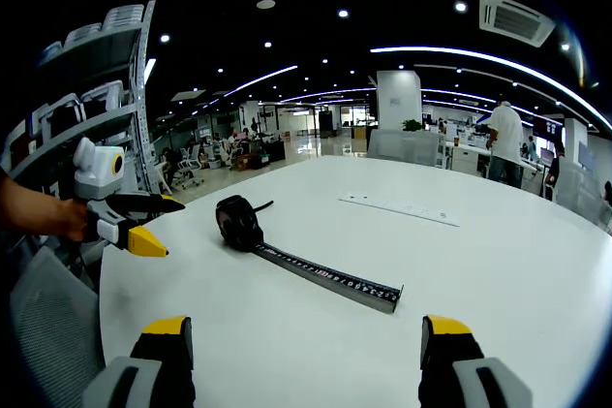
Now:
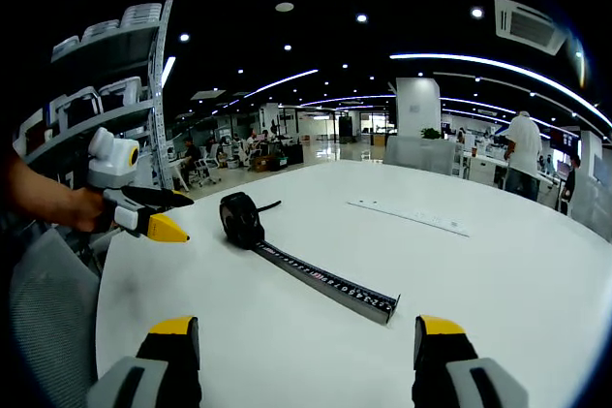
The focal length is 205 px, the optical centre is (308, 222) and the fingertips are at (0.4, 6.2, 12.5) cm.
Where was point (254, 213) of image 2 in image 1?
[252, 216]
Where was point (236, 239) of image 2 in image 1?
[235, 243]
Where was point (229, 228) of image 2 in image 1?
[227, 232]
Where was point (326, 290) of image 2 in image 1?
[331, 286]
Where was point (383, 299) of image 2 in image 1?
[388, 290]
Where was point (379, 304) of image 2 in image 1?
[384, 295]
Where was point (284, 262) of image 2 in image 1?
[286, 262]
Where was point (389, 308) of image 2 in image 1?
[395, 298]
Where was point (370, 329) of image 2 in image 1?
[375, 321]
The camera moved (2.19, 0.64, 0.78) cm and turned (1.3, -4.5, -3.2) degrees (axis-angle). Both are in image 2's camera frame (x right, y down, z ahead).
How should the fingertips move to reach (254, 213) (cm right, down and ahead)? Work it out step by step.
In image 1: (252, 216)
Lens distortion: small
Without the rotation = (252, 216) rotated by (-1.3, 4.5, 3.2) degrees = (269, 218)
Parallax in x = 269 − 254 = 15 px
Pixels from centre = 269 − 308 = -39 px
Depth = (focal length × move right − pixels from centre × move ahead) ÷ parallax = (205 × 2.19 − (-39) × 0.78) ÷ 15 = (448.95 − (-30.42)) ÷ 15 = 479.37 ÷ 15 = 32.0 cm
Right of the camera ≈ -8.7 cm
Down from the camera ≈ -1.4 cm
Offset = (right, down, depth) − fingertips = (-8.7, -1.4, 32.0) − (0.4, 6.2, 12.5) = (-9.1, -7.6, 19.5) cm
Would the fingertips close on that exact spot? no
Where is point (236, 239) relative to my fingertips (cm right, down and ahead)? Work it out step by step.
In image 1: (235, 243)
Lens distortion: small
Without the rotation = (235, 243) rotated by (-1.3, 4.5, 3.2) degrees = (251, 244)
Parallax in x = 251 − 236 = 15 px
Pixels from centre = 251 − 308 = -57 px
Depth = (focal length × move right − pixels from centre × move ahead) ÷ parallax = (205 × 2.19 − (-57) × 0.78) ÷ 15 = (448.95 − (-44.46)) ÷ 15 = 493.41 ÷ 15 = 32.9 cm
Right of the camera ≈ -12.1 cm
Down from the camera ≈ 2.9 cm
Offset = (right, down, depth) − fingertips = (-12.1, 2.9, 32.9) − (0.4, 6.2, 12.5) = (-12.5, -3.3, 20.4) cm
Would the fingertips close on that exact spot? no
